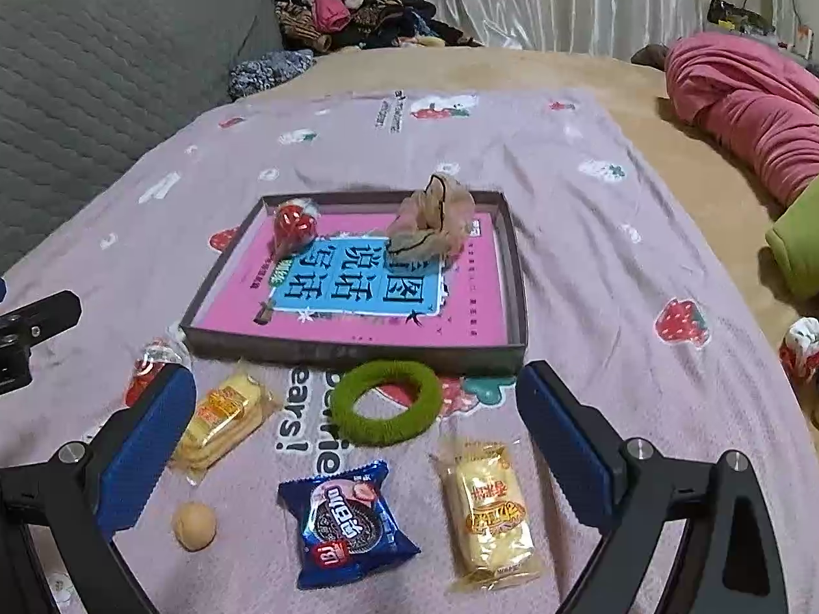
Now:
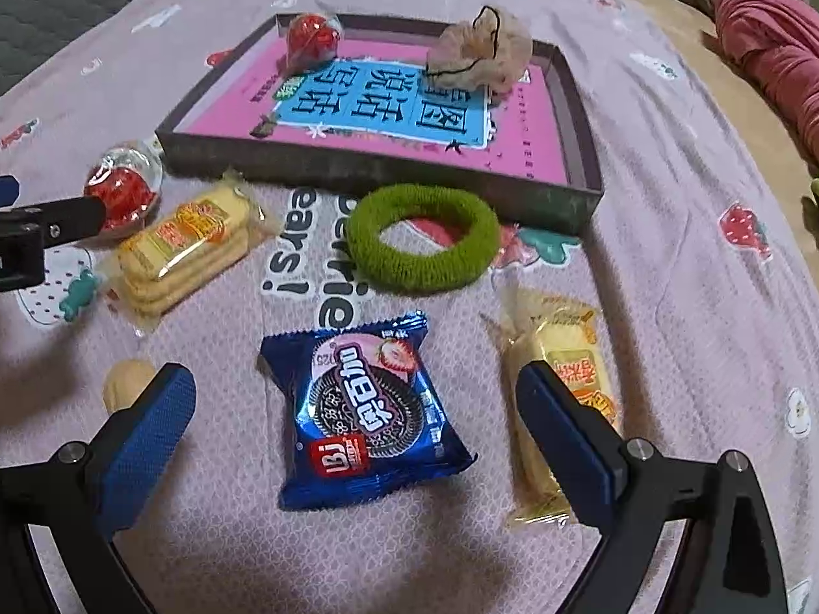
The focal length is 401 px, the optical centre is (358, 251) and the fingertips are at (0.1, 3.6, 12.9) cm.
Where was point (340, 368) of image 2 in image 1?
[328, 501]
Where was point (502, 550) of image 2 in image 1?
[448, 607]
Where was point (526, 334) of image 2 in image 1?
[456, 467]
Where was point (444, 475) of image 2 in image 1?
[401, 562]
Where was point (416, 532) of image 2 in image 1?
[385, 598]
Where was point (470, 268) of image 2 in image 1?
[418, 425]
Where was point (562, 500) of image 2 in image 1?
[487, 573]
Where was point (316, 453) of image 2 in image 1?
[316, 553]
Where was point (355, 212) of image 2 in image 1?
[337, 387]
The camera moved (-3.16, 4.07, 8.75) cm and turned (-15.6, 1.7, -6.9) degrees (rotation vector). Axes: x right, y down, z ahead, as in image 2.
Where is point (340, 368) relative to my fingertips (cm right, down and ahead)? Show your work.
Same point in image 1: (328, 501)
Lens distortion: too large to triangulate
Depth by eye ≈ 14.6 cm
Right of the camera = (x − centre x) × depth ÷ focal length = (340 − 358) × 14.6 ÷ 401 = -0.7 cm
Down from the camera = (y − centre y) × depth ÷ focal length = (368 − 251) × 14.6 ÷ 401 = 4.3 cm
From the fingertips = (right, down, depth) − fingertips = (-0.7, 4.3, 14.6) − (0.1, 3.6, 12.9) = (-0.8, 0.7, 1.7) cm
Is that point where the fingertips would close? maybe
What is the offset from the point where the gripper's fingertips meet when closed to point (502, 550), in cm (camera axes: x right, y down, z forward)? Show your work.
Same point in image 1: (448, 607)
Lens distortion: too large to triangulate
Depth by eye ≈ 11.4 cm
Right of the camera ≈ 5.5 cm
Down from the camera ≈ 11.5 cm
From the fingertips = (right, down, depth) − fingertips = (5.5, 11.5, 11.4) − (0.1, 3.6, 12.9) = (5.4, 7.9, -1.5) cm
Is that point where the fingertips would close? no
